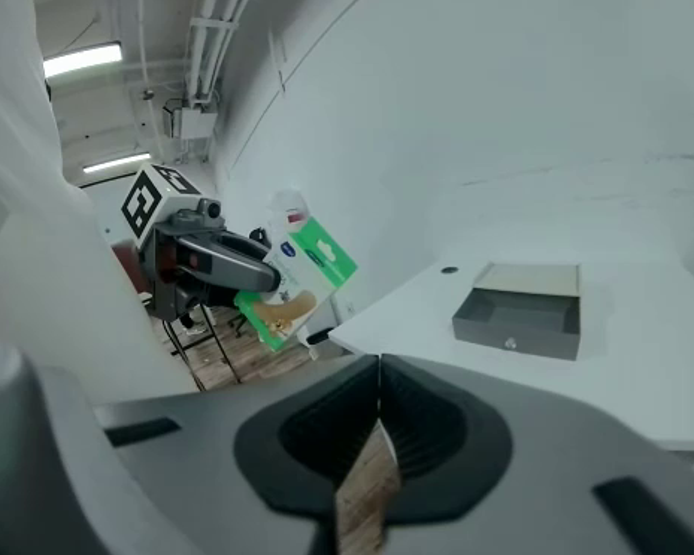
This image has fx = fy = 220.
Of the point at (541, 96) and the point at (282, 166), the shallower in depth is the point at (541, 96).
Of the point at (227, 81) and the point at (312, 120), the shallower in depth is the point at (312, 120).
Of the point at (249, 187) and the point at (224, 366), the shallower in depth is the point at (224, 366).
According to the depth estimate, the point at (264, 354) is 1.85 metres from the camera.
